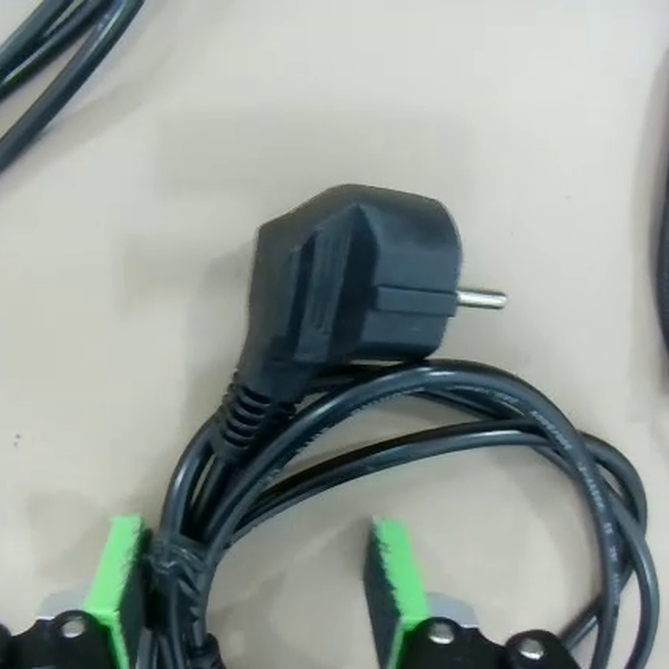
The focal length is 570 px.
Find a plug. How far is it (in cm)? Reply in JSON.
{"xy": [357, 269], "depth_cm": 10.7}
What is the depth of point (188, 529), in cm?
13.5
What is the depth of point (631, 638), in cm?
17.5
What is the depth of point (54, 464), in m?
0.148
